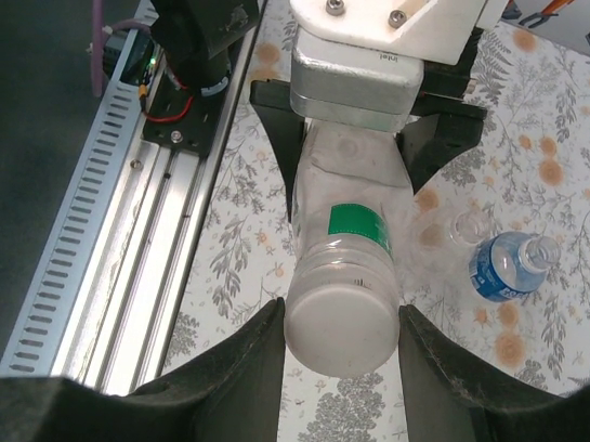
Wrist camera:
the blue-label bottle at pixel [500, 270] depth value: 40.0 cm.
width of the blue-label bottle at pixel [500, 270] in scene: 6.2 cm.
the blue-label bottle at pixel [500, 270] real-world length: 8.8 cm.
